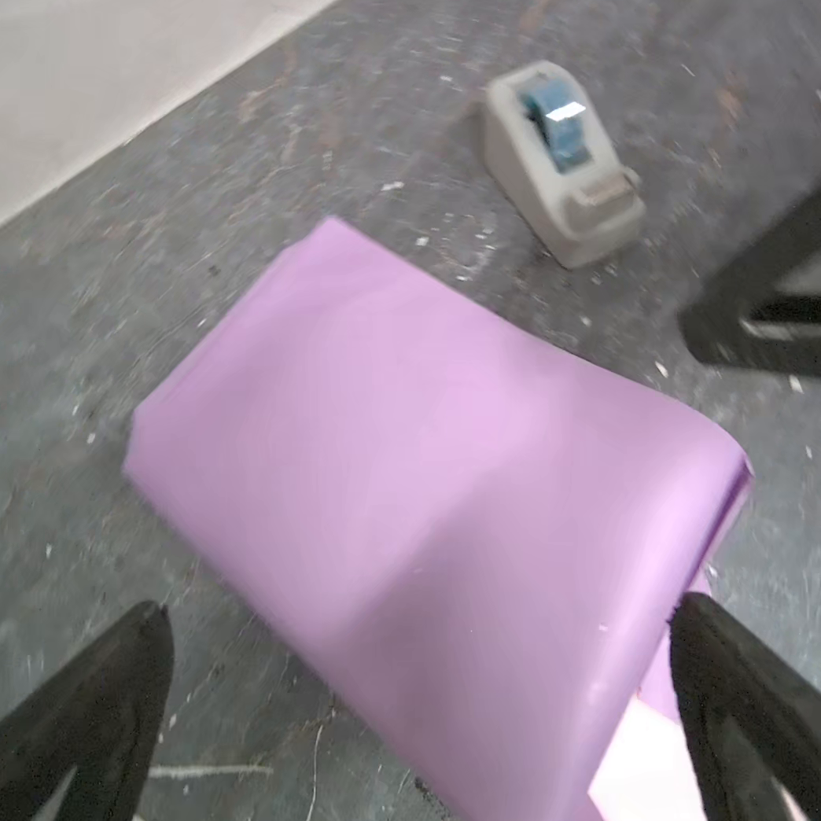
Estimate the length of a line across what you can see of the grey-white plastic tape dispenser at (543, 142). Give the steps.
Actual span ≈ 12.2 cm
Edges: (502, 76), (612, 251)
Span in pixels = √((612 − 502)² + (251 − 76)²) = 207 px
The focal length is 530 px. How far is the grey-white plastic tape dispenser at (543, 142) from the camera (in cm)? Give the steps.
Depth = focal length × actual span ÷ span in pixels = 530 × 12.2 ÷ 207 = 31.2 cm
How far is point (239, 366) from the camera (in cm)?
21.7
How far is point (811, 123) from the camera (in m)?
0.339
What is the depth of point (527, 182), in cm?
31.2
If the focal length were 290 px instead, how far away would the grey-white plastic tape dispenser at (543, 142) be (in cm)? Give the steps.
Depth = focal length × actual span ÷ span in pixels = 290 × 12.2 ÷ 207 = 17.1 cm
